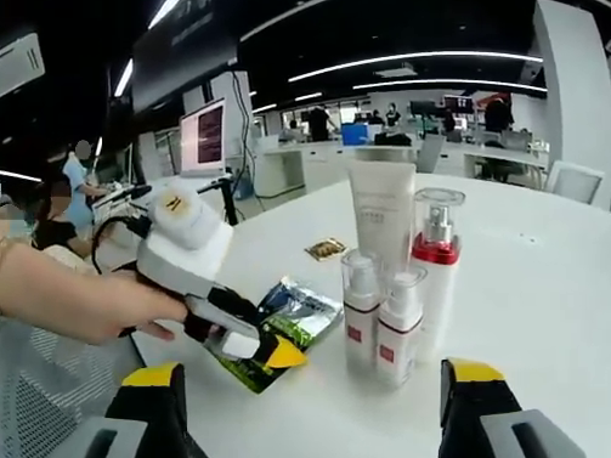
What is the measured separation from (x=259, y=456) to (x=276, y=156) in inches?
153.48

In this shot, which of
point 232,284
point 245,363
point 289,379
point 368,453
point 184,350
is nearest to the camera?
point 368,453

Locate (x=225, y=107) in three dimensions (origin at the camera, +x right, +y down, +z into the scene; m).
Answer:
(-0.236, -0.362, 0.674)

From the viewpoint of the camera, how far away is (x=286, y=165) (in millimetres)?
3952

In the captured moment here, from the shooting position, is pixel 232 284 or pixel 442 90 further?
pixel 442 90

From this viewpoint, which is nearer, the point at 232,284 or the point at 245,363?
the point at 245,363

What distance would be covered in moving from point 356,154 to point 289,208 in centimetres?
210.2

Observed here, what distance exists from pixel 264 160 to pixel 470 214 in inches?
137.04

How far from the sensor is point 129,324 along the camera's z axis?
5.90 inches

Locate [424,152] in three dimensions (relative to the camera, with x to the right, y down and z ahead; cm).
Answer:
(104.3, -69.9, 204.0)

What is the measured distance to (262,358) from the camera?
208 millimetres

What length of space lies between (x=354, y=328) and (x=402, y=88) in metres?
6.187

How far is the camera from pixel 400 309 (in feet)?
0.532

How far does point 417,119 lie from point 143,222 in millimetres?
5576

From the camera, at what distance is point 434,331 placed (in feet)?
0.634

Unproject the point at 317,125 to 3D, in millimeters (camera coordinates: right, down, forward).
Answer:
(215, -1932, 4524)

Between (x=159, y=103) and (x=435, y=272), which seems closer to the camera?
(x=435, y=272)

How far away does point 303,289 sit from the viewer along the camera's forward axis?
0.365 meters

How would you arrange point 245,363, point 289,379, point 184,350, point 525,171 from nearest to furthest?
point 289,379 < point 245,363 < point 184,350 < point 525,171

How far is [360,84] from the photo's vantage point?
5053 mm

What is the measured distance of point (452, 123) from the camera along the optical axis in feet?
11.729

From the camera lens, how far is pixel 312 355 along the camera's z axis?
25.3 centimetres

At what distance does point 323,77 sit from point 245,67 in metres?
1.690
